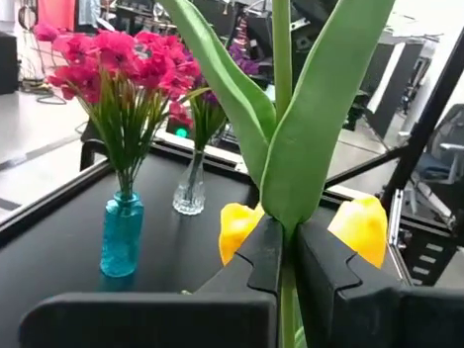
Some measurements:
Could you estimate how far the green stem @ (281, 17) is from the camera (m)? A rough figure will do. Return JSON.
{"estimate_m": 0.10}
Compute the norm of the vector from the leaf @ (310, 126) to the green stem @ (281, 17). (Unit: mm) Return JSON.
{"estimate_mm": 36}
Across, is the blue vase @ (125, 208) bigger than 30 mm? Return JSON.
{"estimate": true}
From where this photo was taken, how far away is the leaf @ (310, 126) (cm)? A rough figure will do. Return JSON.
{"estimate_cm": 9}
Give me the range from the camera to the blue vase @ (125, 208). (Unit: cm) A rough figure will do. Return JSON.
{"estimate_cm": 46}
